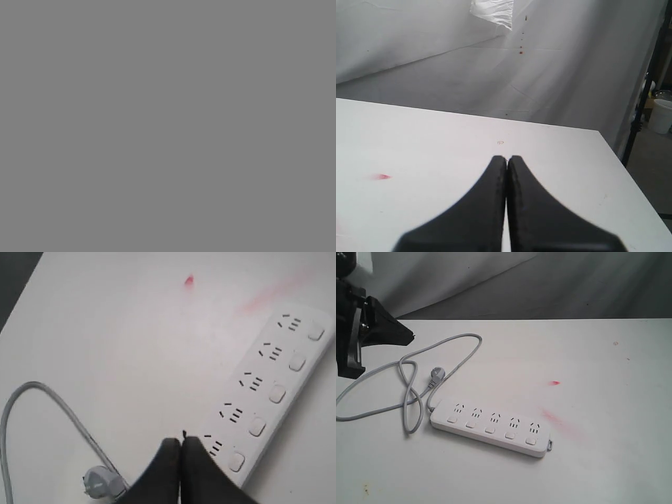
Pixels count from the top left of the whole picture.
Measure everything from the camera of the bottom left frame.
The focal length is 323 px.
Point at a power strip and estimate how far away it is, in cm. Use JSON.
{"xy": [271, 382], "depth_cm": 34.5}
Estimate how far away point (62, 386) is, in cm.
46.2
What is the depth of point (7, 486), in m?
0.43
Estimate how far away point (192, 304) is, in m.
0.45
